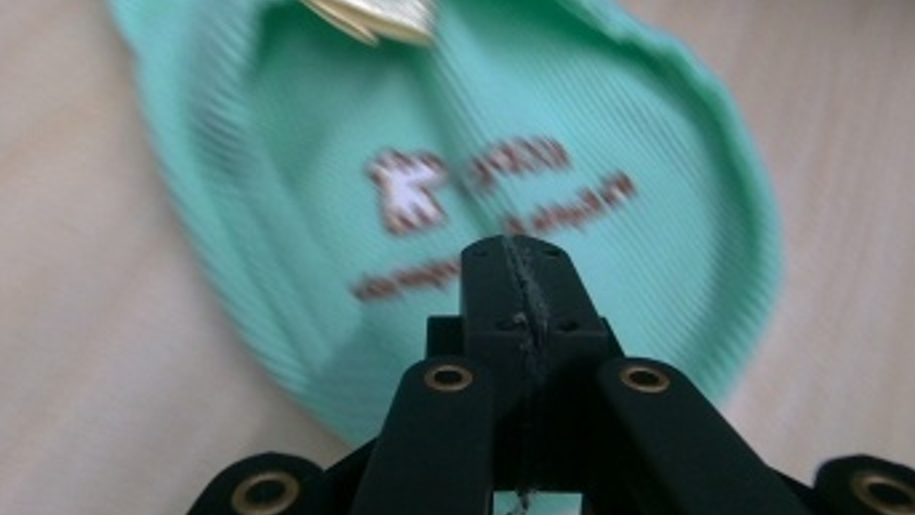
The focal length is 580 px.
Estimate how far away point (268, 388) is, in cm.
13.2
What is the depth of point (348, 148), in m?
0.158
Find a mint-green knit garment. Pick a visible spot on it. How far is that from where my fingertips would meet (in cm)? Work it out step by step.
Where the fingertips would meet: at (508, 286), depth ≈ 11.4 cm
Mint-green knit garment: at (353, 156), depth ≈ 15.7 cm
Forward = object depth - fingertip depth = 15.7 - 11.4 = 4.3 cm
Right of the fingertips ≈ -3.8 cm
Down from the fingertips ≈ -3.3 cm
Straight-line distance = √(forward² + right² + down²) = √(4.3² + (-3.8)² + (-3.3)²) = 6.6 cm
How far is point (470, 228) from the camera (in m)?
0.155
